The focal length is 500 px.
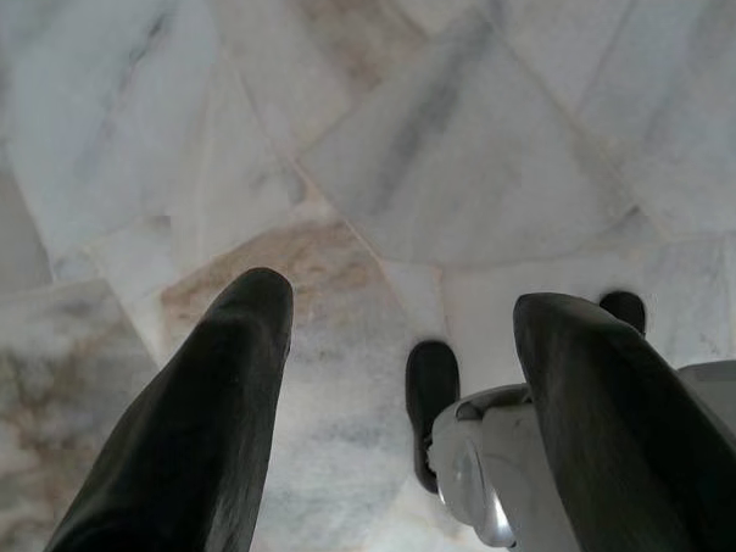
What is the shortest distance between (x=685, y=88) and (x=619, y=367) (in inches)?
29.70

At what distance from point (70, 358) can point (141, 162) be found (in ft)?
0.920

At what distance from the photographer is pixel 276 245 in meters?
0.654

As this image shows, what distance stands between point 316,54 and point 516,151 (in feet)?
0.961

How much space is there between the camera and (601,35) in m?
0.651

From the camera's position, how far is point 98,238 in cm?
65.8

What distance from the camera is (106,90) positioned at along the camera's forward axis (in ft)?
2.132

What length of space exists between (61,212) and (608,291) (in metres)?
0.740

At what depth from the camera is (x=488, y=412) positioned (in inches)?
10.64

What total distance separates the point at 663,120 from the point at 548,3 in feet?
0.717

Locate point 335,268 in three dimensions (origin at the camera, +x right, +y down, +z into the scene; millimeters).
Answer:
(-43, -9, 653)

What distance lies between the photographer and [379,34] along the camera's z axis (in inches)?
25.42

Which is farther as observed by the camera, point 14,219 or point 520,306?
point 14,219

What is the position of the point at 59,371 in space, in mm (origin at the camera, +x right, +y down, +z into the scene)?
(-415, 128, 661)

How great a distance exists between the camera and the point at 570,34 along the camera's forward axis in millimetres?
650

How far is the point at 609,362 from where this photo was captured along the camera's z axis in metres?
0.069

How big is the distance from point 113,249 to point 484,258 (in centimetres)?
49.4

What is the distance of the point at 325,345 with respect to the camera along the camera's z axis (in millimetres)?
655

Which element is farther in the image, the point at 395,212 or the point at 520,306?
the point at 395,212

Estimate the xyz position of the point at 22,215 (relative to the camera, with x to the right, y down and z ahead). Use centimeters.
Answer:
(-46.1, -8.1, 65.5)
